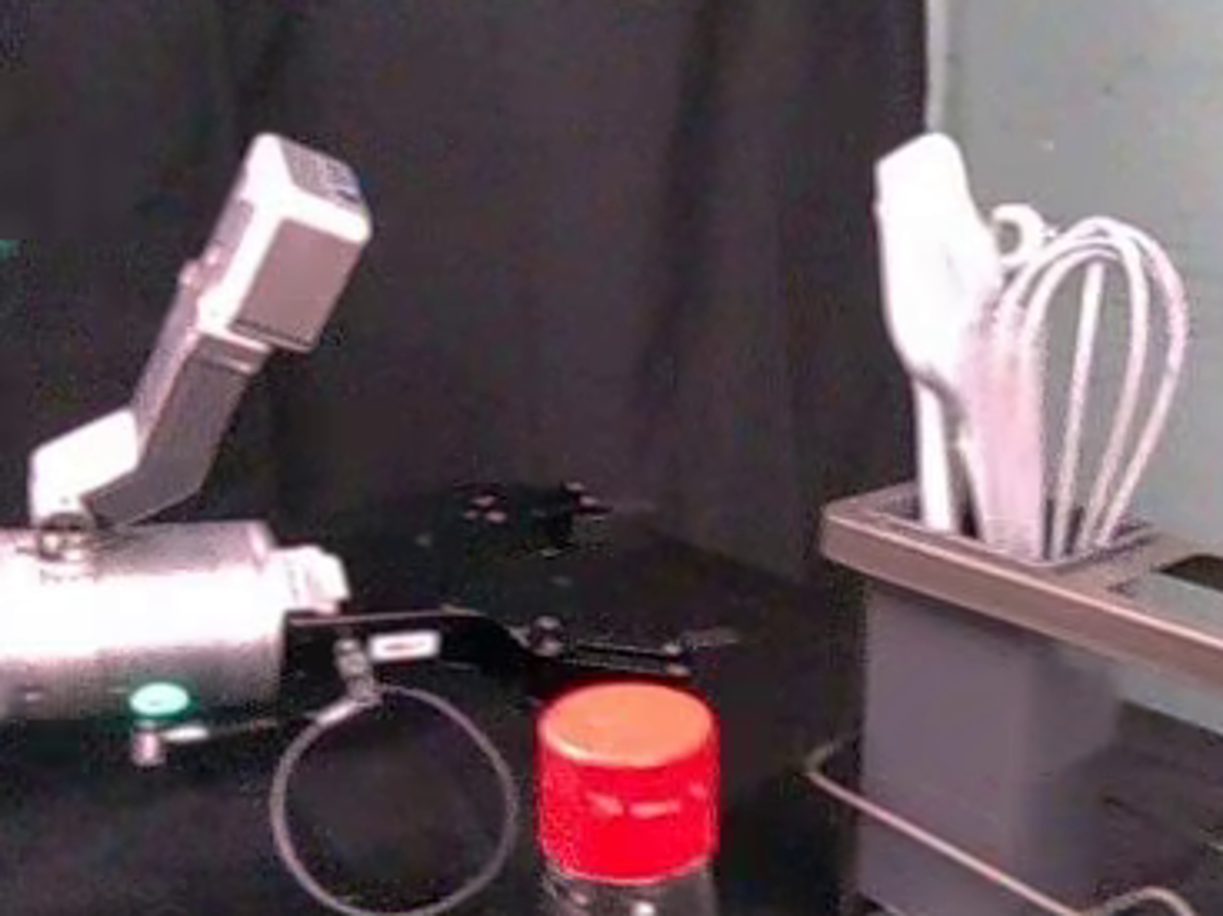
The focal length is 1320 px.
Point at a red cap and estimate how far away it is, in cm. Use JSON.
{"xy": [624, 747], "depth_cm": 21.1}
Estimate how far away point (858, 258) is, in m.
0.963
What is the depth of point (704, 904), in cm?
22.6
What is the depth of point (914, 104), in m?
0.938
